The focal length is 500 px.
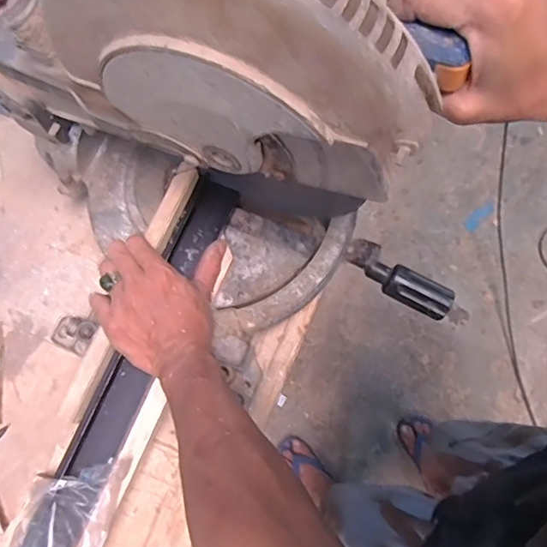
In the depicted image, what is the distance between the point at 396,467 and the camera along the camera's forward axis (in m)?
1.271

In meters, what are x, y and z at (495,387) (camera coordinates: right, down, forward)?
(0.589, 0.305, 1.328)

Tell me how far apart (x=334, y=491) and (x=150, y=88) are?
29.50 inches

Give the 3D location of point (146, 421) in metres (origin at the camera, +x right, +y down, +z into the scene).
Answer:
(-0.129, 0.151, 0.494)

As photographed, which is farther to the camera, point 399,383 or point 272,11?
point 399,383

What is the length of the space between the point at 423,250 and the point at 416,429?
50.4 centimetres

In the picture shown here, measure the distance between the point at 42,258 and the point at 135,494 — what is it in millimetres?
316

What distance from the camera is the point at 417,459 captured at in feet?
4.178

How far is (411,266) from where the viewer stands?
4.824 ft

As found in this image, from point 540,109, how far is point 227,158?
21.6cm

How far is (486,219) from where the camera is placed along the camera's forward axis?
4.760ft

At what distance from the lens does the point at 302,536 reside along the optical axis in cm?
28.1

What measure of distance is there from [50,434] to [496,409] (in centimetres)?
114.3

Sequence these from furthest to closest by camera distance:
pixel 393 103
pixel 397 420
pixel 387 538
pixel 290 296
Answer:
pixel 397 420 > pixel 387 538 > pixel 290 296 > pixel 393 103

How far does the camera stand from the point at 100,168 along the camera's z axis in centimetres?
58.6

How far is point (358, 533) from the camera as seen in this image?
658 mm

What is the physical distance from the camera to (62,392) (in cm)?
59.1

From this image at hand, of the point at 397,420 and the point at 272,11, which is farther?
the point at 397,420

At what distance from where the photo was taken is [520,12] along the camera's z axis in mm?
292

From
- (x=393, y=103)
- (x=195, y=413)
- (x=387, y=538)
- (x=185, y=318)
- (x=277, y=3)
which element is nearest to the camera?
(x=277, y=3)

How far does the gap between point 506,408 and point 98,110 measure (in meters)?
1.281

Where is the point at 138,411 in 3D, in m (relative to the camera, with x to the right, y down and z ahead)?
(-0.132, 0.135, 0.477)

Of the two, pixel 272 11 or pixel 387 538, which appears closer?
pixel 272 11
